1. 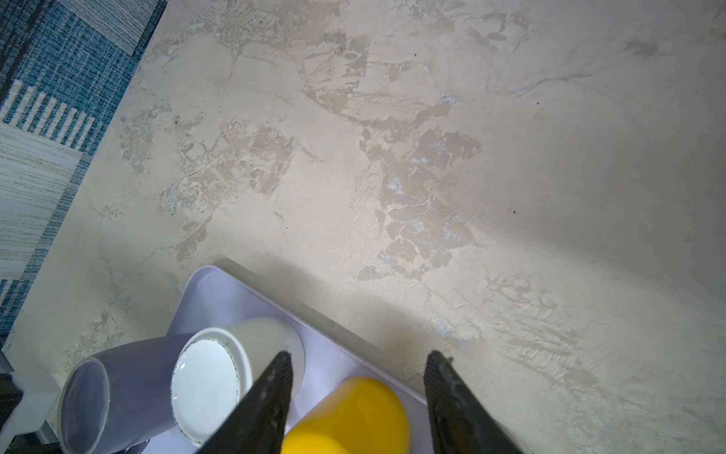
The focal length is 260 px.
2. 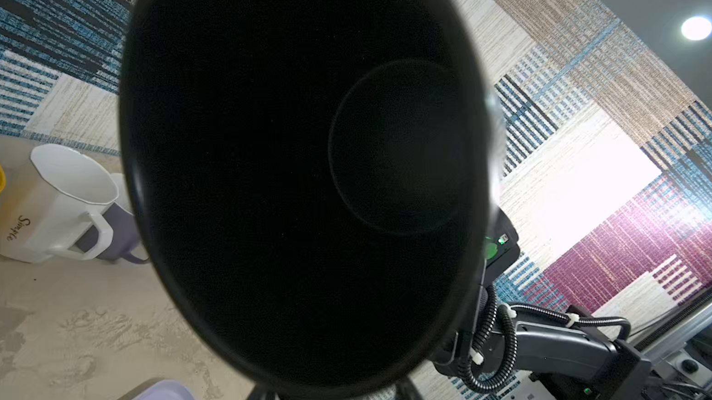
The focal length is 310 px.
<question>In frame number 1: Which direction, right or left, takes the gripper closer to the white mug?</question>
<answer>left</answer>
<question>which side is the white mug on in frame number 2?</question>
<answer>left</answer>
